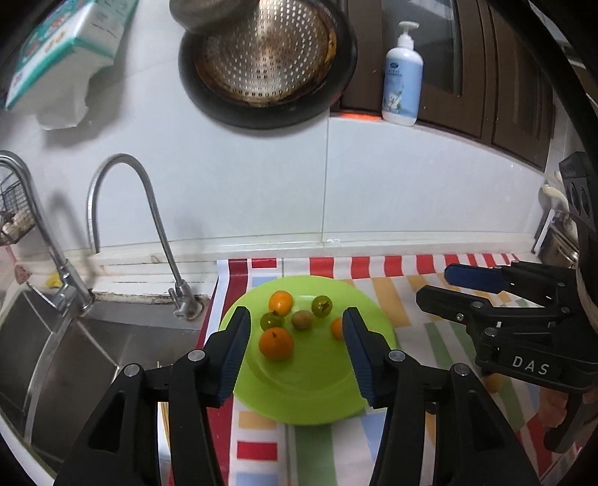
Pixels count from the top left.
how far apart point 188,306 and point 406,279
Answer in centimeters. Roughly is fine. 36 centimeters
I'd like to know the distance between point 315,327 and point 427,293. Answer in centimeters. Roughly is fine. 19 centimeters
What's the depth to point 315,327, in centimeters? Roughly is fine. 29 centimeters
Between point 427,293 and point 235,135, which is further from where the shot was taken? point 235,135
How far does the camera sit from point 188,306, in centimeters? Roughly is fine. 31 centimeters
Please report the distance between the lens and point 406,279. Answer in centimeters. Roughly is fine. 37 centimeters
